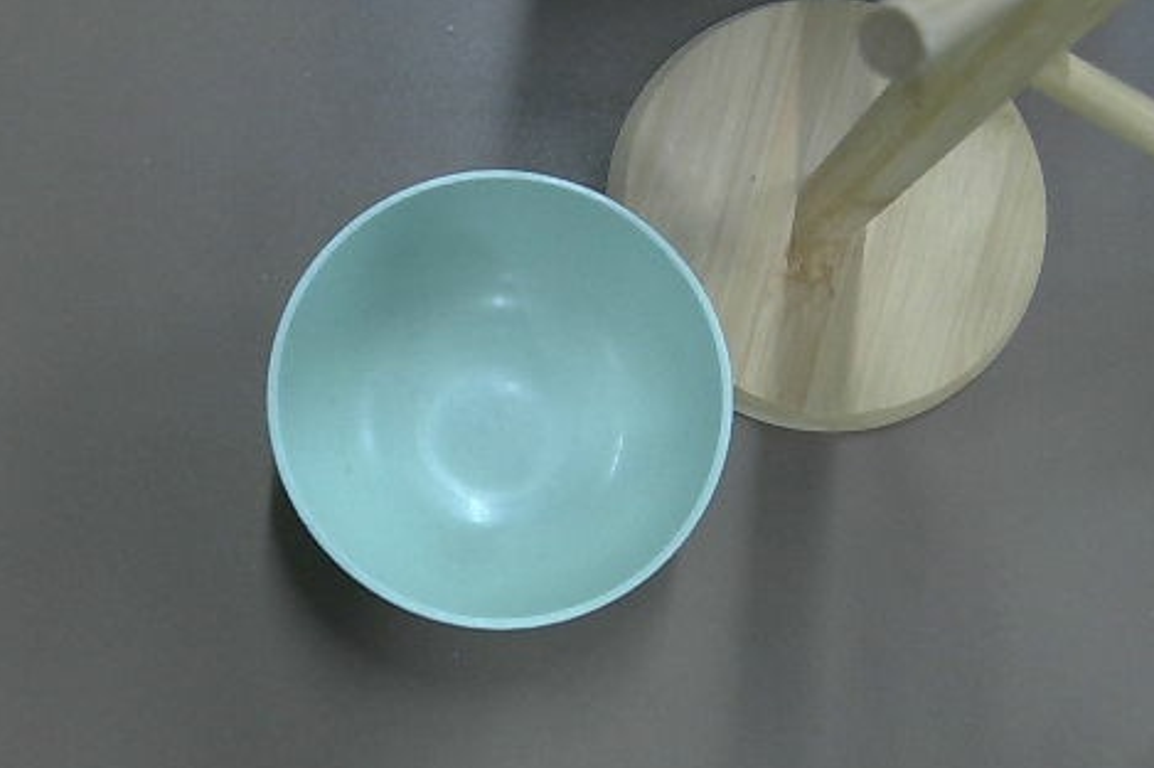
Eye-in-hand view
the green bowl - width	13.4 cm.
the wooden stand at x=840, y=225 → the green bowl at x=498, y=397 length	12.2 cm.
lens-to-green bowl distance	37.5 cm.
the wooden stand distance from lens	36.3 cm.
